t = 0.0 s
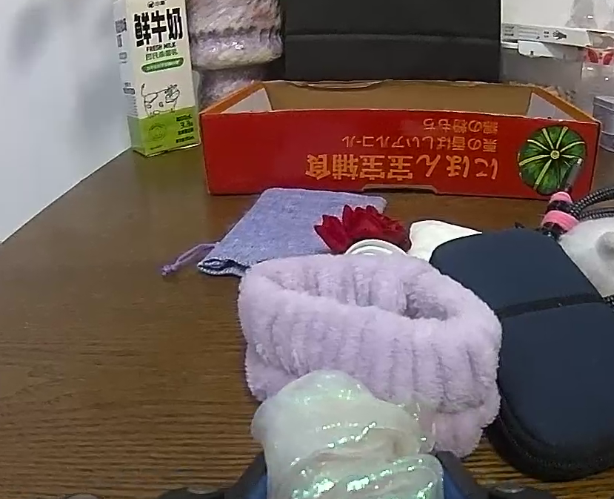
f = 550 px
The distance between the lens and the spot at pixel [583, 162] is 0.413 m.
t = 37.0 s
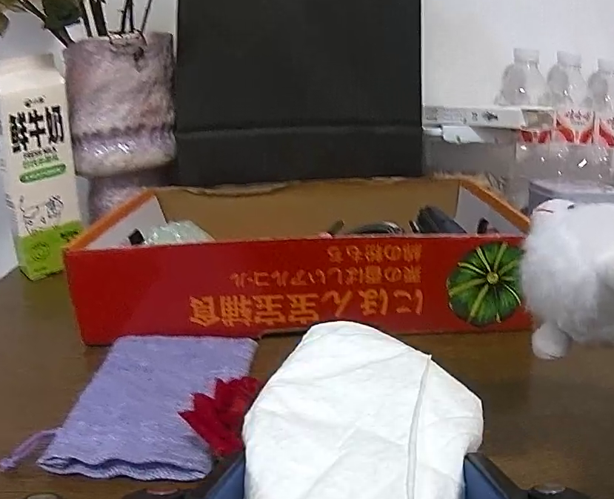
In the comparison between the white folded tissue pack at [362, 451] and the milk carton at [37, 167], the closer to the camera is the white folded tissue pack.
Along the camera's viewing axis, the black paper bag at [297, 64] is 0.551 m out.
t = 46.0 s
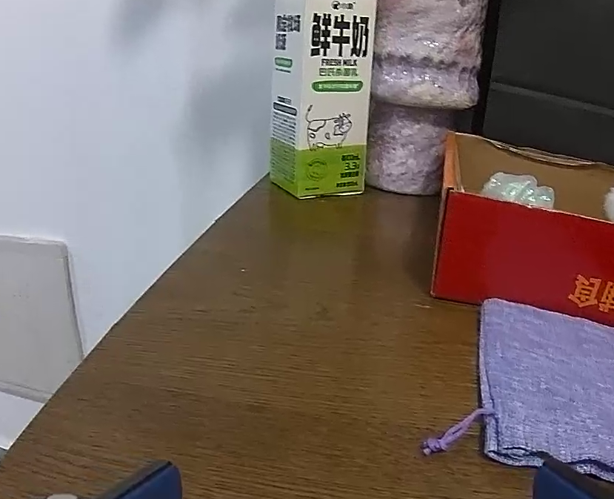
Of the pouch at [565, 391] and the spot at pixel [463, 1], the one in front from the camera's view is the pouch at [565, 391].
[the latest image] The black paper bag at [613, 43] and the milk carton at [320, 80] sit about 0.289 m from each other.
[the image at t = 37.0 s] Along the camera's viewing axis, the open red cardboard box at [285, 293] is 0.360 m out.
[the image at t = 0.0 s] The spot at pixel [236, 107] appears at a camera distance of 0.537 m.
